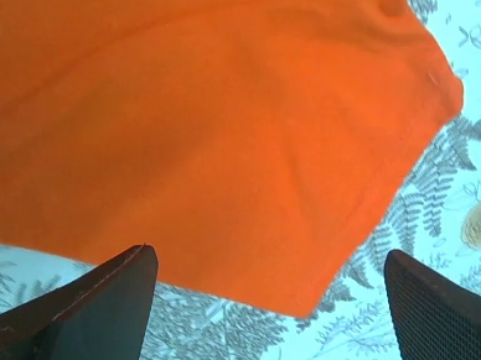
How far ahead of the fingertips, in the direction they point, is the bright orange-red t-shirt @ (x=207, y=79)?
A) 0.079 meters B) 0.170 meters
A)
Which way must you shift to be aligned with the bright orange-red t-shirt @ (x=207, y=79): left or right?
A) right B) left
B)
